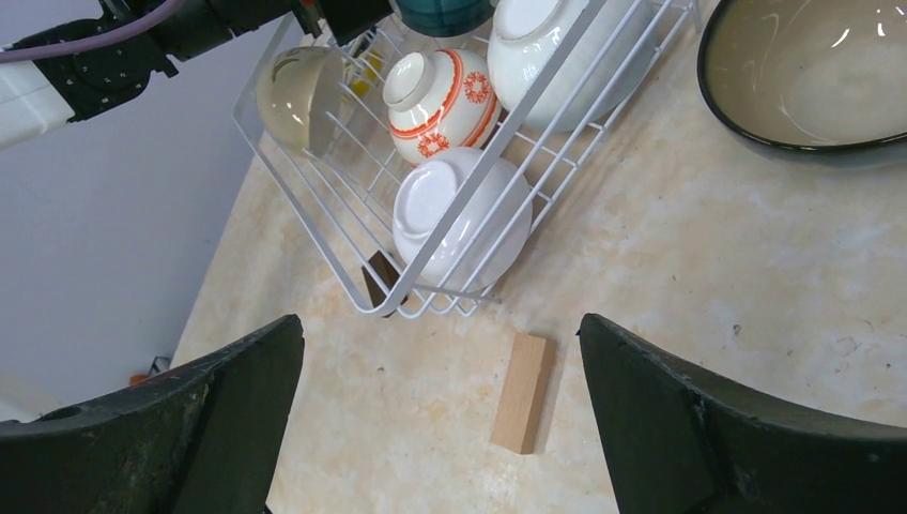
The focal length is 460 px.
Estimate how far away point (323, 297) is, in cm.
50.7
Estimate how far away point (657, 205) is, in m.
0.296
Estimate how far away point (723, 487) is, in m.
0.073
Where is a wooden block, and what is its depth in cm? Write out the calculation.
Position in the image: (531, 364)
Edge pixels: (510, 449), (537, 338)
Apparent span = sqrt((537 - 510)^2 + (449 - 338)^2) = 114 px
Physical span: about 7.3 cm
Distance = focal length * physical span / apparent span = 460 * 7.3 / 114 = 29.5 cm
